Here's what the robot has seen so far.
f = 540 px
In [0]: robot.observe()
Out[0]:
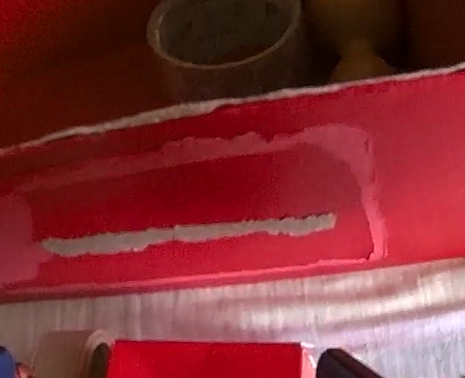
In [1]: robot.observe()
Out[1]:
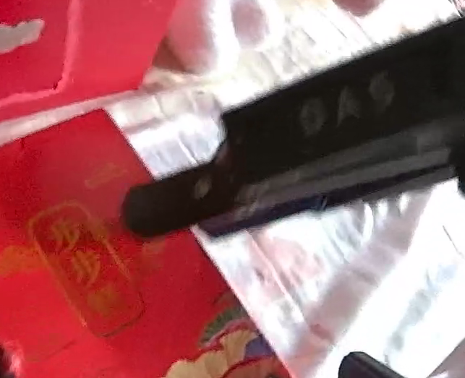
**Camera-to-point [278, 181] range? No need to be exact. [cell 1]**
Roughly 114mm.

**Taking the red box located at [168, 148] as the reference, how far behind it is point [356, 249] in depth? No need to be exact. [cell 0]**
Roughly 65mm.

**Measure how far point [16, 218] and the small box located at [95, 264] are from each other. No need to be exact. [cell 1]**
Roughly 29mm.

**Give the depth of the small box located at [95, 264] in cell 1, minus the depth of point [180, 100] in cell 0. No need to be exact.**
-119mm.

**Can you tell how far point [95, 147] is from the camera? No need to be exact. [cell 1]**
Roughly 177mm.

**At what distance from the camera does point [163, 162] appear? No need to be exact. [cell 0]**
Roughly 163mm.

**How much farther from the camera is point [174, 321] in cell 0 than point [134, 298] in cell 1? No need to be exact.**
93mm.

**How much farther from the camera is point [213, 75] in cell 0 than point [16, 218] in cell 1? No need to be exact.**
93mm.

